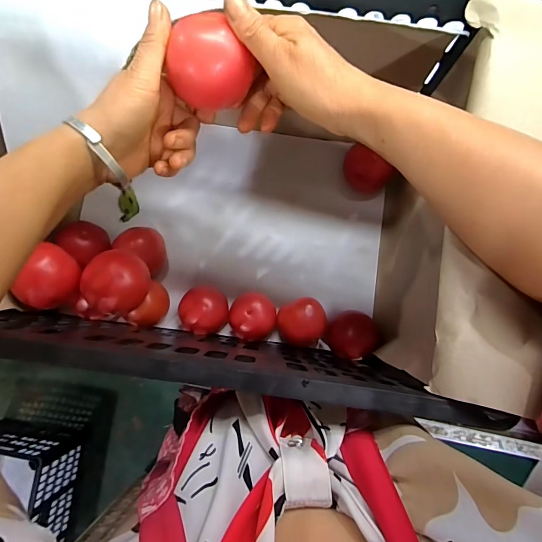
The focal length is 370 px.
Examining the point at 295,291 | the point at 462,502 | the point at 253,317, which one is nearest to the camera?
the point at 462,502

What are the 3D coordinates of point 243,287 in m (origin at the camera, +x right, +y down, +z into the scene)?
(-0.039, 0.024, 0.525)

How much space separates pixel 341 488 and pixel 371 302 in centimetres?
30.7

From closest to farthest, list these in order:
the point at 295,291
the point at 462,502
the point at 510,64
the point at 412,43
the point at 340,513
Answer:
the point at 462,502 → the point at 340,513 → the point at 510,64 → the point at 412,43 → the point at 295,291

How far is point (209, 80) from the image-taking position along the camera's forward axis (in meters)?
0.27

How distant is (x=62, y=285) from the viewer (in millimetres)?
421

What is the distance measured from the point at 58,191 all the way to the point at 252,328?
0.915ft

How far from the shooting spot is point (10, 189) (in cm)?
23.5

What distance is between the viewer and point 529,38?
0.931 ft

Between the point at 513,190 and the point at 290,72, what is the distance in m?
0.16

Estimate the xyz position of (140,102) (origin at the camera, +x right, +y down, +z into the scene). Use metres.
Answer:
(-0.090, -0.117, 0.258)

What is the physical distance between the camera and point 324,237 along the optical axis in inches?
21.15

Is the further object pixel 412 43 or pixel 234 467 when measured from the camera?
pixel 412 43

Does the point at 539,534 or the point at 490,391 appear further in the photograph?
the point at 490,391

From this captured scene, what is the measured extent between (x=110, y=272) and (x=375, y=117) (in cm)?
31.1

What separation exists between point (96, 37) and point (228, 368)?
0.29 m

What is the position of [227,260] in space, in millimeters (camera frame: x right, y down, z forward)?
(-63, -14, 531)

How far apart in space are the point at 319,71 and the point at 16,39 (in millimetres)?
262

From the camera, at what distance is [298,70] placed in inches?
9.64

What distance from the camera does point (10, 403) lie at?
1.36m

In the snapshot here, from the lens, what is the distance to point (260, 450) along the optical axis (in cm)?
26.6

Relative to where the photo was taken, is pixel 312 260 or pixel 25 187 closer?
pixel 25 187

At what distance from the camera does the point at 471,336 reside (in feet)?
0.82
